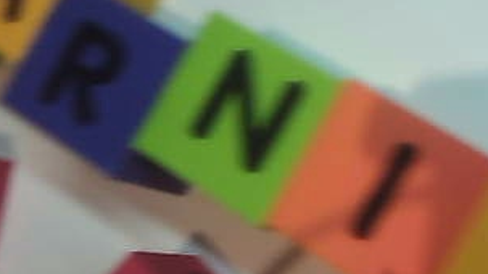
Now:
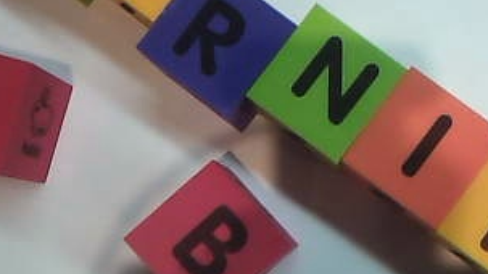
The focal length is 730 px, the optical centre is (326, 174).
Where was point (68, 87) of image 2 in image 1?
[1, 165]
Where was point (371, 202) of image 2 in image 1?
out of view
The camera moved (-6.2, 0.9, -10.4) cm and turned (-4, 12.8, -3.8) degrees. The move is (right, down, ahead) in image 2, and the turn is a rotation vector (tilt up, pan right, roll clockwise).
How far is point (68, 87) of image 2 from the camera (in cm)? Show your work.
Same point in image 1: (1, 165)
Lens distortion: small
With the camera's turn undone = (1, 165) rotated by (4, -12.8, 3.8) degrees = (-219, 78)
Shift in x = -219 - 68 = -287 px
Pixels from centre = -219 - 326 = -545 px
Depth = (focal length * move right - pixels from centre * move ahead) / shift = (730 * (-6.2) - (-545) * (-10.4)) / (-287) = (-4526 - 5668) / (-287) = -10194 / (-287) = 35.5 cm
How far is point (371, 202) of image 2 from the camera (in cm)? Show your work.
Same point in image 1: out of view, so can't triangulate
Depth ~ 35.7 cm
